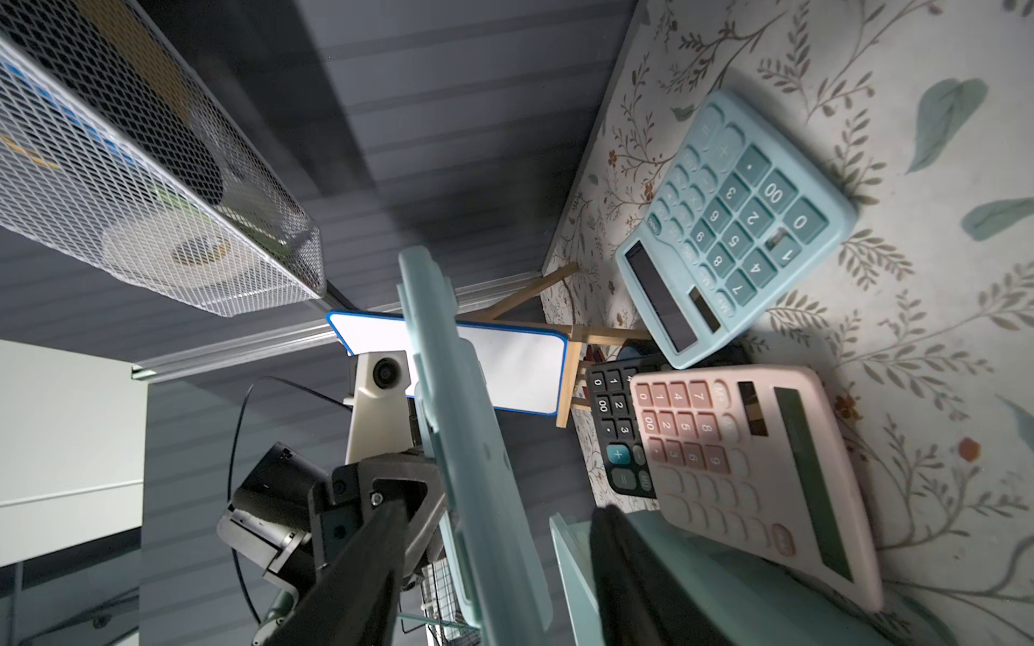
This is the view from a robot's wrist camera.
The blue calculator at pixel (x=745, y=220) stays where it is. Does the black calculator at pixel (x=608, y=375) need to move up or down in the image to get there? Answer: up
is the blue calculator at pixel (x=745, y=220) less than 6 centimeters across Answer: nope
Camera-relative depth: does the black calculator at pixel (x=608, y=375) move closer or farther to get to the blue calculator at pixel (x=745, y=220)? Answer: closer
relative to the black calculator at pixel (x=608, y=375), is the pink calculator at pixel (x=755, y=483) down or up in the photo Answer: down
